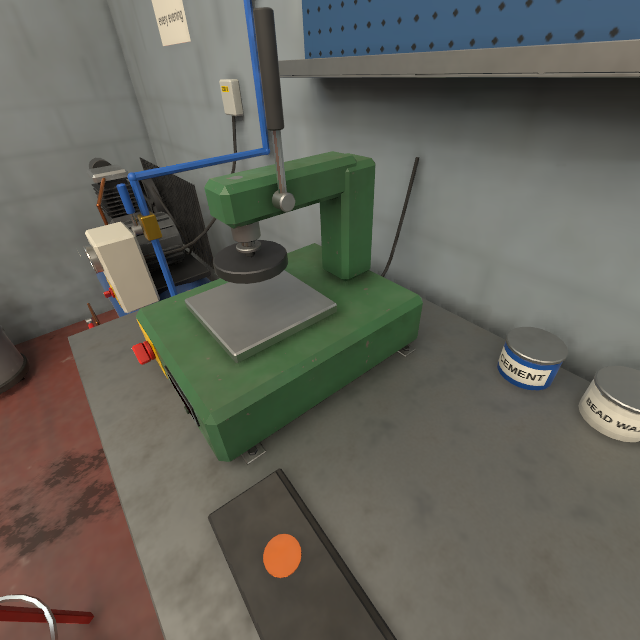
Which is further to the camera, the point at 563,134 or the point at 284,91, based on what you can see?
the point at 284,91

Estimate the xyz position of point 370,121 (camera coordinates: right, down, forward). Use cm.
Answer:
(11.2, -44.1, 76.8)

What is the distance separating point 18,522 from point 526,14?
6.570ft

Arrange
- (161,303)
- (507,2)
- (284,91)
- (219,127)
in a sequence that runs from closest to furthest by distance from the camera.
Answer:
1. (507,2)
2. (161,303)
3. (284,91)
4. (219,127)

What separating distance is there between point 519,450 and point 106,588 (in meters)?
1.334

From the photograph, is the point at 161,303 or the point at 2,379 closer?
the point at 161,303

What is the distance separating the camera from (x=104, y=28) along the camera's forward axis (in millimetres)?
1759

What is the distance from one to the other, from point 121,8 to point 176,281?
1.386 metres

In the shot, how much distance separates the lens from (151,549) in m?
0.422

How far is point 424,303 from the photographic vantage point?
0.811 m

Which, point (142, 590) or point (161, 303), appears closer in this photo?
point (161, 303)

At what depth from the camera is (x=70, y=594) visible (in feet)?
3.618

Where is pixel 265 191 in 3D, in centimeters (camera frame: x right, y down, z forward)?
(-7.7, -18.2, 48.8)

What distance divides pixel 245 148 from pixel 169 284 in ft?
1.850

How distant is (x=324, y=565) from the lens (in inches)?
15.19

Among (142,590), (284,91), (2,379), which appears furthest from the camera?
(2,379)

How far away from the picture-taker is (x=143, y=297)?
1.181m

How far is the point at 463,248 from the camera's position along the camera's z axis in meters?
0.714

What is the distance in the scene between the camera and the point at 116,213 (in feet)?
5.055

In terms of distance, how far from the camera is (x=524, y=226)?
1.976 feet

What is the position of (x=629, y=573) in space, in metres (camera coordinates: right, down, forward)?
(0.342, 0.280, 0.382)

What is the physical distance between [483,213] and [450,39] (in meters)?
0.285

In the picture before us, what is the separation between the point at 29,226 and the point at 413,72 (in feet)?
7.420
